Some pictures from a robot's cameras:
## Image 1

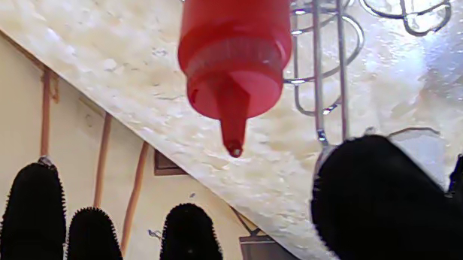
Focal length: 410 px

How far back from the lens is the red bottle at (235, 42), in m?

0.168

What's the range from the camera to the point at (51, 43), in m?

0.356

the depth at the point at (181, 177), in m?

0.555

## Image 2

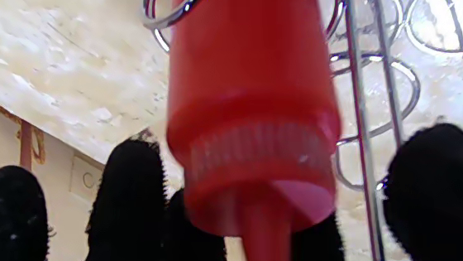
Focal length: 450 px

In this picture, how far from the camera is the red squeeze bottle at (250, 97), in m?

0.096

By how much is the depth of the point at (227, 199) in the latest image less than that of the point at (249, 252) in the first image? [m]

0.603

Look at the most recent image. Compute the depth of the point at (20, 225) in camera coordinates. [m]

0.090

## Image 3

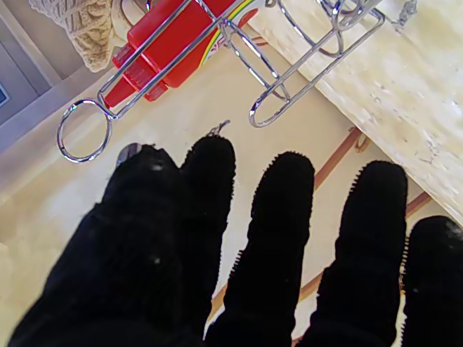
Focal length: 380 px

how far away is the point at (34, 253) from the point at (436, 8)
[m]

0.479

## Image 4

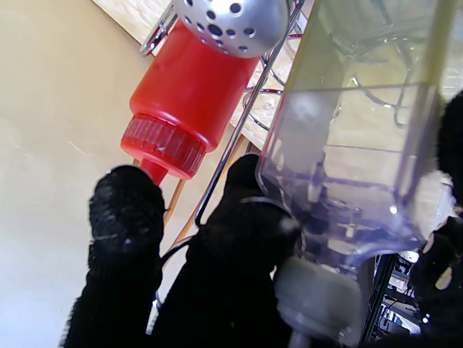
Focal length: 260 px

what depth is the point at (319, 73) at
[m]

0.096

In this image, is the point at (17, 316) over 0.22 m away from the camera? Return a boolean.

true

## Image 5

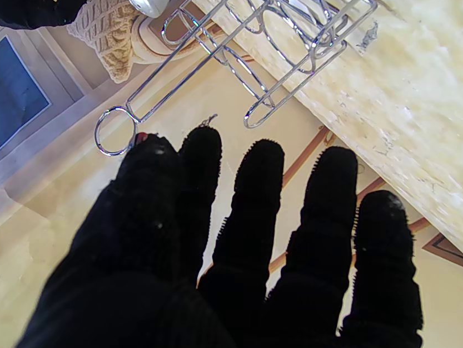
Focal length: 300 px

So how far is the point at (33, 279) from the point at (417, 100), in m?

0.542

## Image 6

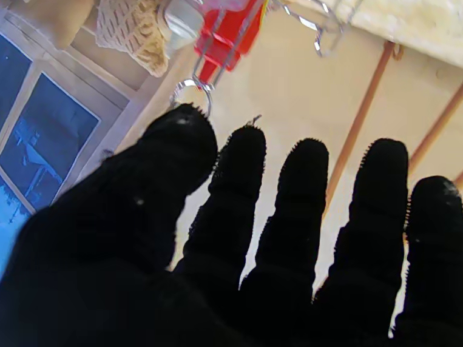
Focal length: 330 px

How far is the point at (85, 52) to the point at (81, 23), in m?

0.066

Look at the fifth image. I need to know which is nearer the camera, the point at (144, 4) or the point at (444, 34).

point at (444, 34)

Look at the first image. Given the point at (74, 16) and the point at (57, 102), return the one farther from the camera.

point at (57, 102)

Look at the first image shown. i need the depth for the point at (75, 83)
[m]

0.410

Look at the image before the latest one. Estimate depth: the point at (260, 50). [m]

0.397

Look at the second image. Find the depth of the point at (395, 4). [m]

0.241

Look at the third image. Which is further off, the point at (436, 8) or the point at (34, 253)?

point at (34, 253)

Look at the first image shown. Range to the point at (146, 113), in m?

0.460

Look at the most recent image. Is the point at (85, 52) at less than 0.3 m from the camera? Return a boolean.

false

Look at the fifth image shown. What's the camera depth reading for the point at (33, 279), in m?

0.451

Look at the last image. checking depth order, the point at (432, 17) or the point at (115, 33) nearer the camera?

point at (432, 17)

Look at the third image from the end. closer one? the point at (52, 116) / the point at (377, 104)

point at (377, 104)

